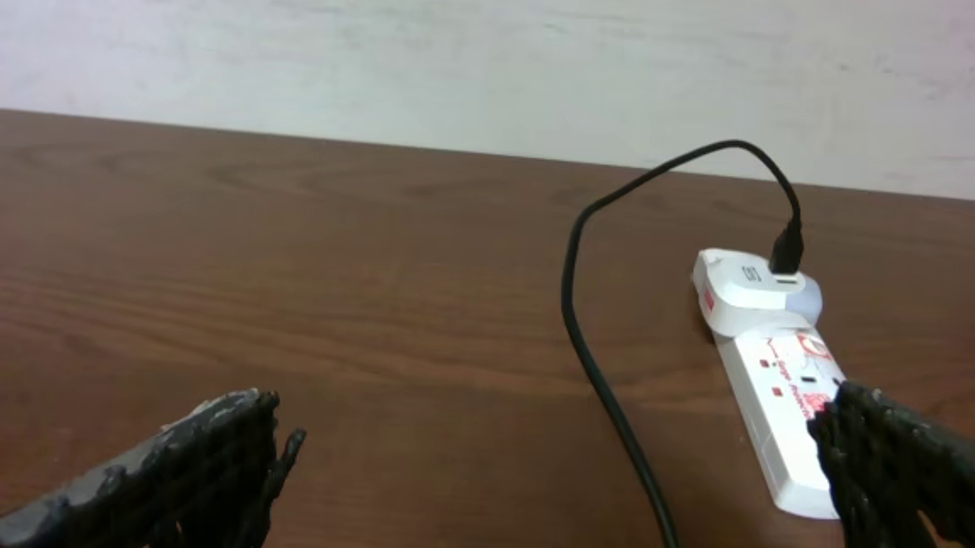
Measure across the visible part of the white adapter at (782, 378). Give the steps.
Real size ≈ 6.3 cm
Edges: (736, 396), (833, 360)
Size in pixels = √((833 − 736)² + (396 − 360)²) = 103 px
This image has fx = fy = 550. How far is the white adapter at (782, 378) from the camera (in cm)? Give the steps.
Distance from the camera = focal length × real size ÷ size in pixels = 550 × 6.3 ÷ 103 = 33.6 cm
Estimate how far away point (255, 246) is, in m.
0.422
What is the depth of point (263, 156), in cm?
55.9
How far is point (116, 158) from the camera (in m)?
0.530
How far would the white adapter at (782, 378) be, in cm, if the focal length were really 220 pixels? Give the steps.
Distance from the camera = focal length × real size ÷ size in pixels = 220 × 6.3 ÷ 103 = 13.5 cm
